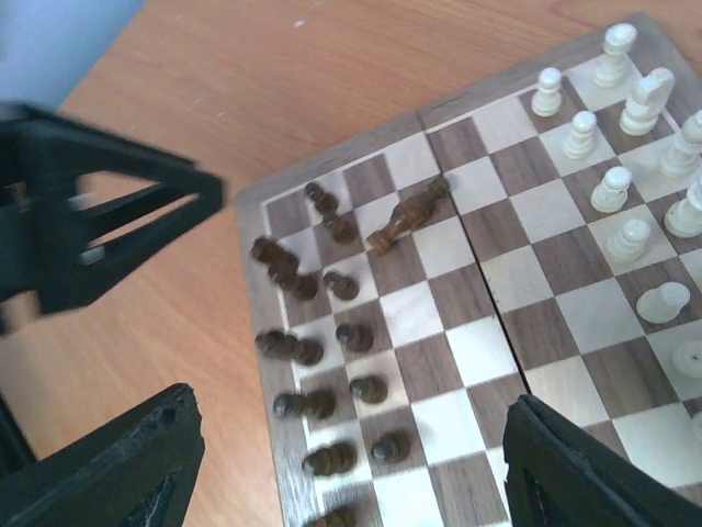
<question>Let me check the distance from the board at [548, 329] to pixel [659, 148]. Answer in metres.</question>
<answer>0.113</answer>
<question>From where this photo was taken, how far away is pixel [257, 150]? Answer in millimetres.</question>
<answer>353</answer>
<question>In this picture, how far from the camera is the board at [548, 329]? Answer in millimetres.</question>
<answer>213</answer>
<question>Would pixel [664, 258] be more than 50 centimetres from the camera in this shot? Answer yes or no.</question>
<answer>No.</answer>
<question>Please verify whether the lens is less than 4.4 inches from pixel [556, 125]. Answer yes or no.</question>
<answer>No.</answer>
